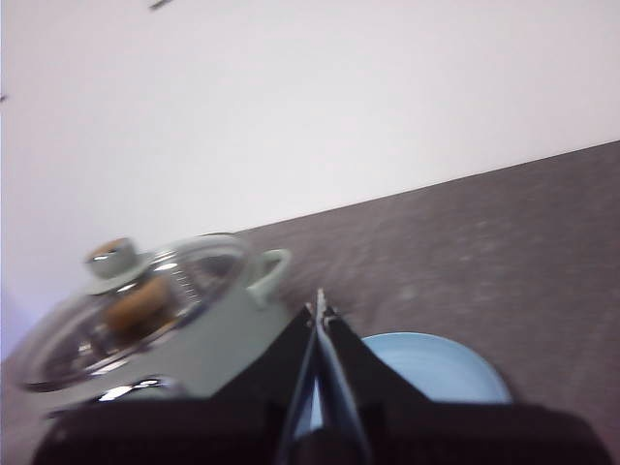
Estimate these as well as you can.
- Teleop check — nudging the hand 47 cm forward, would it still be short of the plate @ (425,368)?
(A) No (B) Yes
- A
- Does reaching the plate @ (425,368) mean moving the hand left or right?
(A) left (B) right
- B
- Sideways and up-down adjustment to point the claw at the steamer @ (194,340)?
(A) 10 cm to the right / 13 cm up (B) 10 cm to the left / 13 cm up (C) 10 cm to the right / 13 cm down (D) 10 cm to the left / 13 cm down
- D
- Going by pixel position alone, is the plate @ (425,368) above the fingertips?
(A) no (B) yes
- A
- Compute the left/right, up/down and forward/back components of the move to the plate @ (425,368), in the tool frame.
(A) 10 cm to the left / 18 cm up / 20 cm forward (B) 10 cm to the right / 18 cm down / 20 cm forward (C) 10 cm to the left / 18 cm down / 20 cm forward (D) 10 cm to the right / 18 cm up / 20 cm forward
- B
